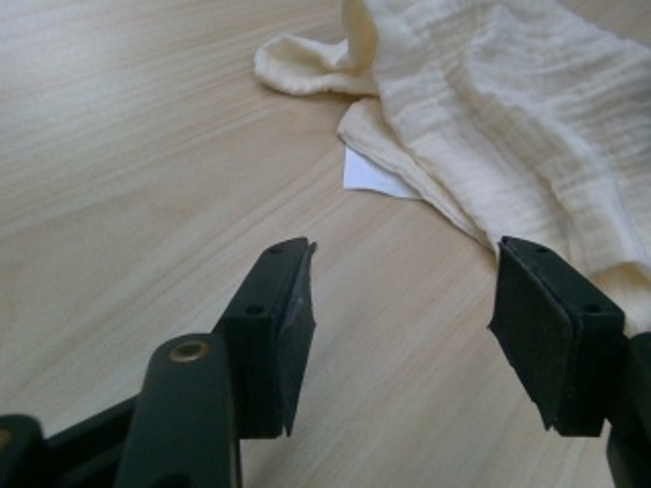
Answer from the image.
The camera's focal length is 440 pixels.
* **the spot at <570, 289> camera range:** 7.3 centimetres
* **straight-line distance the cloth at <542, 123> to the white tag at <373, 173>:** 7.6 centimetres
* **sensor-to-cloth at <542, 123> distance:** 18.3 centimetres
